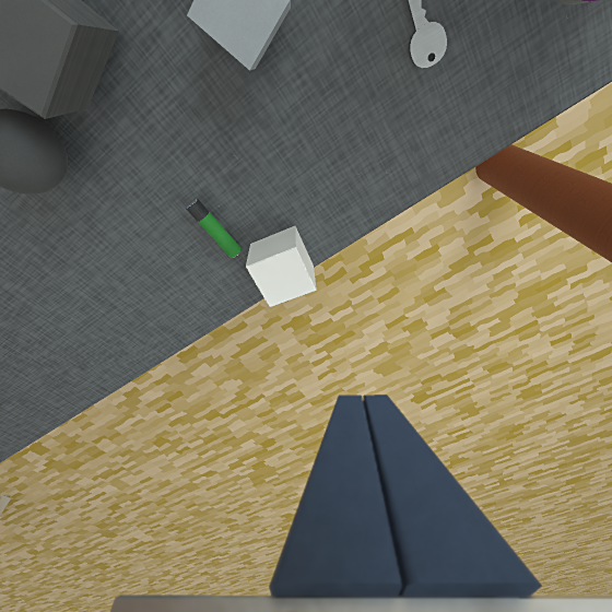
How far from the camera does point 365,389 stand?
1257mm

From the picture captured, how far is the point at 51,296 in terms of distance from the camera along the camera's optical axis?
0.270 meters

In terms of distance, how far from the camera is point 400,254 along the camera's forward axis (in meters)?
0.944

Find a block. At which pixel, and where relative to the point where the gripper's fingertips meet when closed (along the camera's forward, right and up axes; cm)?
(53, 54), offset (5.0, -12.3, 13.4)

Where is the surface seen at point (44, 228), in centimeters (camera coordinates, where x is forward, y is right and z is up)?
(23.9, -18.0, 5.3)

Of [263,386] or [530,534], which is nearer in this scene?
[263,386]

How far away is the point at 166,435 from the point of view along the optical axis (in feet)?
4.496

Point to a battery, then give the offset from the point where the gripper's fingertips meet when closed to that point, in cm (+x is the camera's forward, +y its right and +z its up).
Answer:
[213, 228], offset (13.4, -7.8, 7.8)

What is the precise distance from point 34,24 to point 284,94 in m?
0.114

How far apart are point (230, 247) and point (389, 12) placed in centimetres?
15.9

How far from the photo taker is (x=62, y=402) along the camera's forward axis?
1.118 feet

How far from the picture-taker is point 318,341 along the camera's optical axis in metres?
1.115

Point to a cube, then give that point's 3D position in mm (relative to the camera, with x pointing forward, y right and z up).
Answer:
[281, 267], at (223, -16, 25)

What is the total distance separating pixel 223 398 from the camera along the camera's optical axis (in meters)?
1.256

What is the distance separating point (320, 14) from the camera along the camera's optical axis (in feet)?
0.585

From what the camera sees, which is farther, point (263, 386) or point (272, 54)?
point (263, 386)

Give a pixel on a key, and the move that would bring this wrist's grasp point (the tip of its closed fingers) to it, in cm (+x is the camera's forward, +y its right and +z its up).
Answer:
(425, 37), offset (8.4, 4.7, 16.7)

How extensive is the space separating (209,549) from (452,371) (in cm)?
177.2

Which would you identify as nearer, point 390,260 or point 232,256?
point 232,256

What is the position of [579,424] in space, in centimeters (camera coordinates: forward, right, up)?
(143.1, 112.6, -48.8)

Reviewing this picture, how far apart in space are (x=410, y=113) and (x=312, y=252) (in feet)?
0.352
